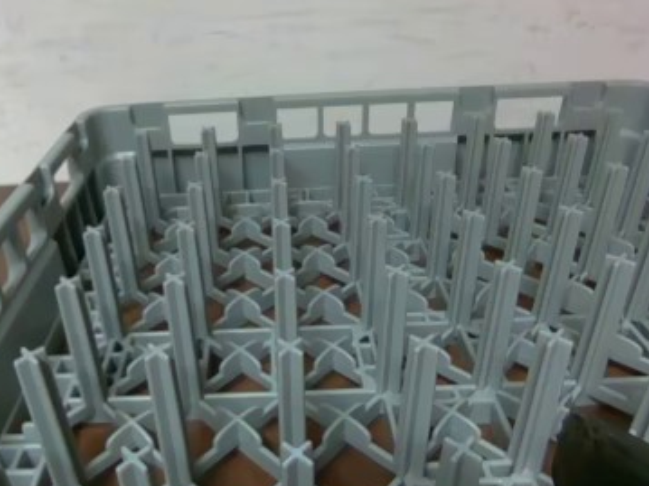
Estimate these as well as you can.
Q: When you look at this picture and think about how far things are from the camera, which would you say is nearer, pixel (539, 31) or pixel (555, 129)?
A: Pixel (555, 129).
Q: When you look at this picture and think about how far things are from the camera, which would you say is nearer, pixel (293, 459) or pixel (268, 257)?
A: Pixel (293, 459).
Q: When you look at this picture and think about how far things are from the camera, which would you say is nearer, pixel (348, 74) or pixel (179, 177)?
A: Pixel (179, 177).
Q: What's the depth of pixel (205, 78) in this frame? Round it.
A: Roughly 56 centimetres.
Q: how far away is pixel (268, 257) from pixel (293, 459)
Round it.
A: Roughly 26 centimetres.
Q: Let me check the distance from pixel (205, 78) to pixel (555, 129). Round it.
A: Roughly 31 centimetres.
